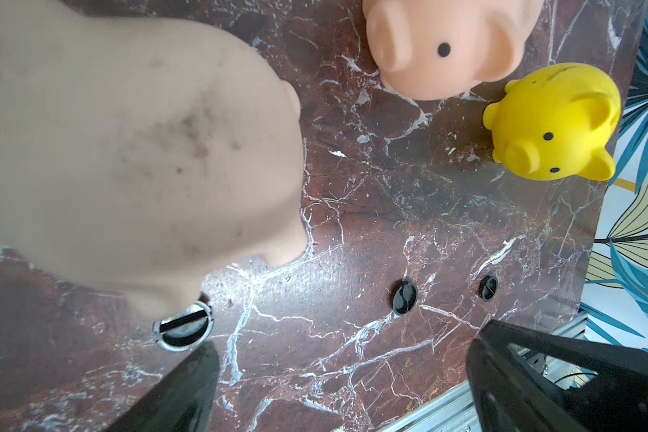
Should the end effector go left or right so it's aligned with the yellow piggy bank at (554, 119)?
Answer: For the yellow piggy bank at (554, 119), it's right.
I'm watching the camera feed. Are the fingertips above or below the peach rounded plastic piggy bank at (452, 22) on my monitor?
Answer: In the image, the fingertips are below the peach rounded plastic piggy bank at (452, 22).
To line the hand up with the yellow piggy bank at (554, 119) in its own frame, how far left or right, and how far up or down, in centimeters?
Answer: Move the gripper 19.5 cm right and 4.3 cm up.
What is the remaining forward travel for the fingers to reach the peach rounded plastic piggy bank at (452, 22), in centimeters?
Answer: About 10.7 cm along the axis.
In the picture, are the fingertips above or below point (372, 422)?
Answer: The fingertips appear above point (372, 422) in the picture.
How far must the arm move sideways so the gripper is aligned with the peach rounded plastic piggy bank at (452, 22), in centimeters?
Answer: 6.1 cm right, more or less.
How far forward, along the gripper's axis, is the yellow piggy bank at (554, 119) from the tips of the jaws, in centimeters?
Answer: About 18.3 cm along the axis.
